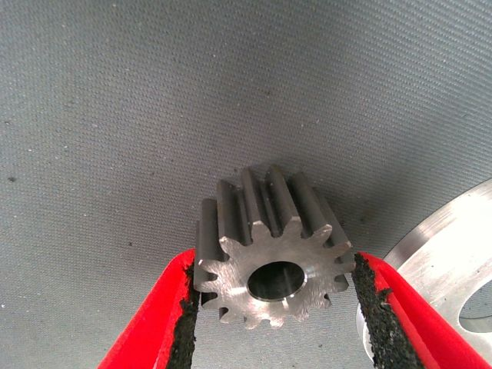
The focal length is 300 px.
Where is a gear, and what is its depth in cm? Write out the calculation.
Pixel: (243, 249)
Endpoints: (194, 282), (333, 216)
Apparent size = √((333 − 194)² + (282 − 216)²) = 154 px
True size ≈ 4.0 cm
Depth = focal length × true size ÷ apparent size = 300 × 4.0 ÷ 154 = 7.8 cm
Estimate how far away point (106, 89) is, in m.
0.07
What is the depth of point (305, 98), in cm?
7.6
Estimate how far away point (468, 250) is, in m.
0.11
